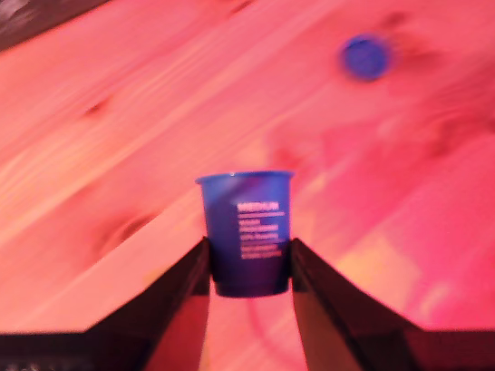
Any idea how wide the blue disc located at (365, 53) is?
It measures about 3.4 centimetres.
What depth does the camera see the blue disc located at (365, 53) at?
It's about 30.9 centimetres away.
